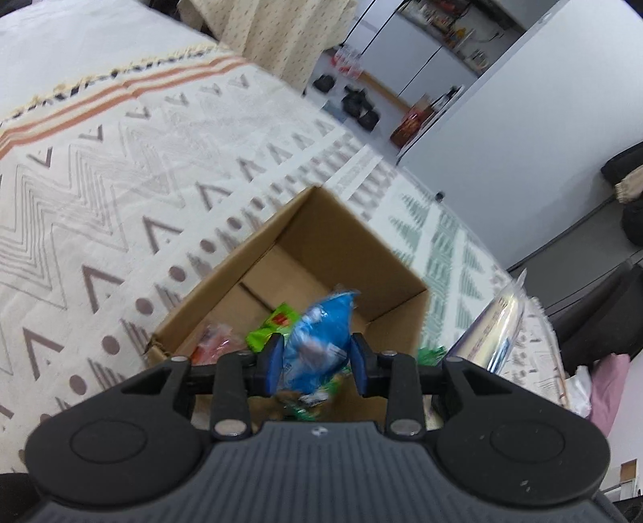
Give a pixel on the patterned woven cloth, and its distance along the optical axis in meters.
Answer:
(121, 181), 0.261 meters

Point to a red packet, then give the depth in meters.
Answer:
[213, 342], 0.211 meters

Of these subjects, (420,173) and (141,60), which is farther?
(420,173)

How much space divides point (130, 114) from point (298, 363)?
405mm

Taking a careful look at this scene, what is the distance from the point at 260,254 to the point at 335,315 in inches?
5.95

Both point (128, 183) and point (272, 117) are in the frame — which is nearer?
point (128, 183)

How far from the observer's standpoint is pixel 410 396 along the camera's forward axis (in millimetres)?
72

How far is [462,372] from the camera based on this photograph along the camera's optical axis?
8.2 cm

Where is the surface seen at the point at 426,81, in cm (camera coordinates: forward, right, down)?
(201.1, 88.9, -153.6)

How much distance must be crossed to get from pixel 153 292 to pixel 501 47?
3093mm

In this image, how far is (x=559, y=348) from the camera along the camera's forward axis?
57.8 cm

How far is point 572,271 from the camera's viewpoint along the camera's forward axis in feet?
3.470

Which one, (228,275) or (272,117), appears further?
(272,117)

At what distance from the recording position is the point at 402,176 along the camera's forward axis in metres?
0.584

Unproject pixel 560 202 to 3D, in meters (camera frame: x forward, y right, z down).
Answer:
(1.161, 1.266, -0.340)

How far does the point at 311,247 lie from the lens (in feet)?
0.984

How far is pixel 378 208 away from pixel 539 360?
1.614 feet

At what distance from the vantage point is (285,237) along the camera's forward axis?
306 millimetres

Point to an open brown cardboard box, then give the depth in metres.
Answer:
[354,250], 0.281 metres

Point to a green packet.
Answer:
(273, 326)

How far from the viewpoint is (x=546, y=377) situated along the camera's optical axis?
1.578ft
